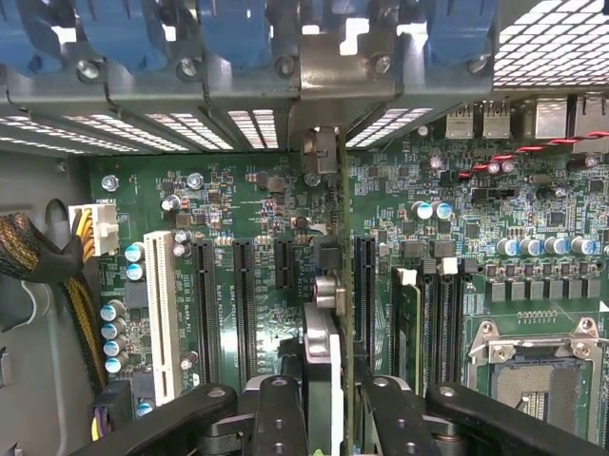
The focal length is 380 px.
Operator: How far back from the lens is the motherboard near 238,219?
Robot: 0.189 m
Operator: From the camera's point of view, is the spot at pixel 603,98 or the spot at pixel 121,356 farther away?
Robot: the spot at pixel 121,356
Operator: How far off is the spot at pixel 102,224 from whoever took this picture?
Robot: 0.169 m
